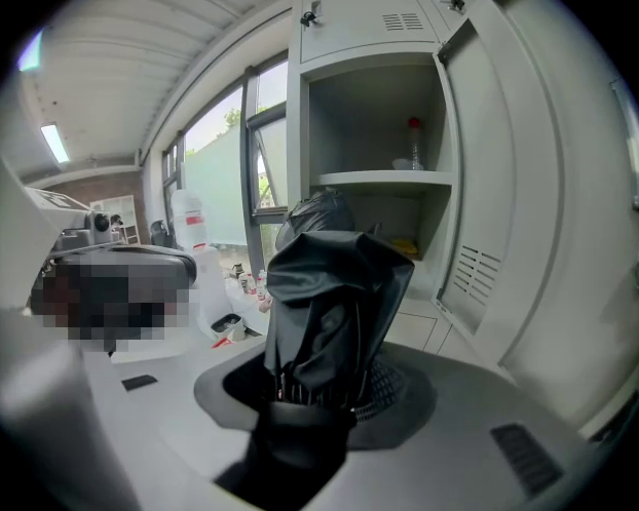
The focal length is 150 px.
1. How far does the camera sit from the bottle seen at (412, 143) (inches)? Leave out the unit.
15.2
2. How far does the camera sit from the point at (230, 227) (inches)? Leave out the unit.
60.7
3. How far does the camera sit from the point at (325, 265) (inches)? Leave out the unit.
2.8
